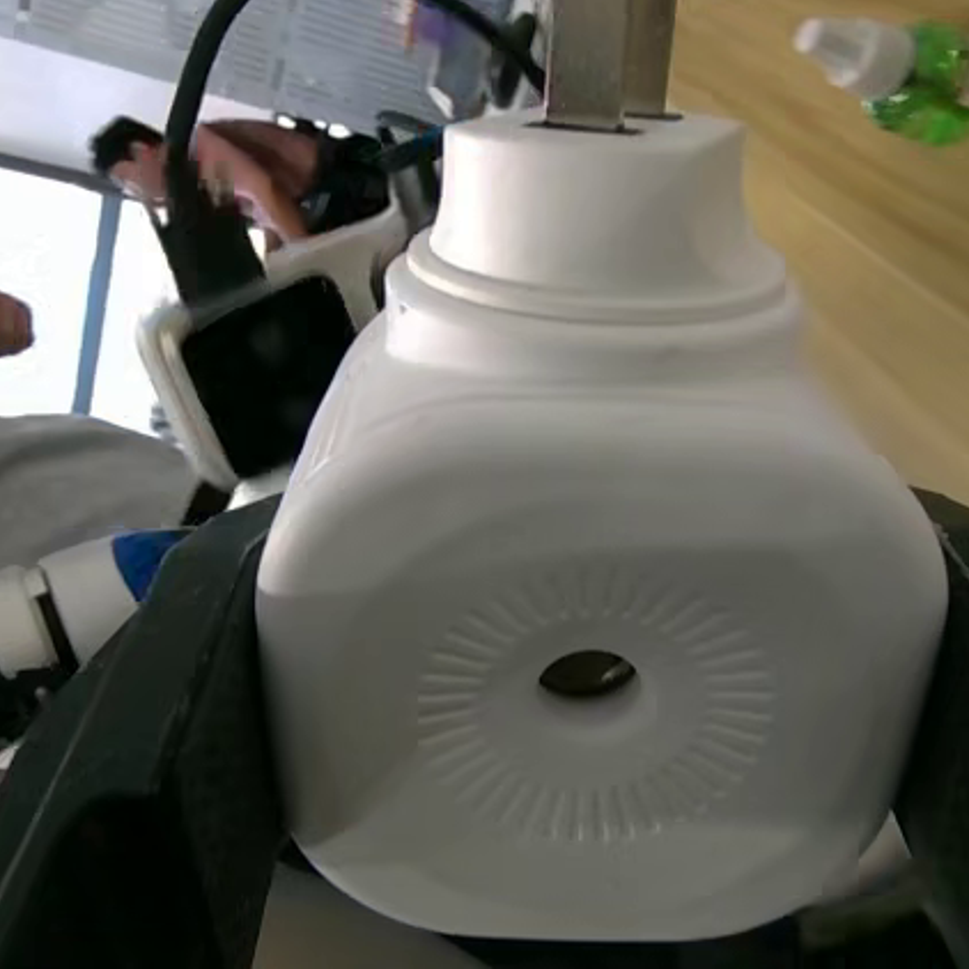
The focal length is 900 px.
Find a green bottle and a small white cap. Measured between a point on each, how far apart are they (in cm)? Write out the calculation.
Green bottle: at (921, 79), depth ≈ 34.6 cm
Small white cap: at (866, 56), depth ≈ 33.8 cm
Gap across the image ≈ 2.5 cm
Depth gap = 34.6 − 33.8 = 0.8 cm
Distance = √(gap across the image² + depth gap²) = √(2.5² + 0.8²) = 2.6 cm
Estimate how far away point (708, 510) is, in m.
0.066
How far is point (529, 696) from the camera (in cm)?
7.6
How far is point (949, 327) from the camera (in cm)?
35.5
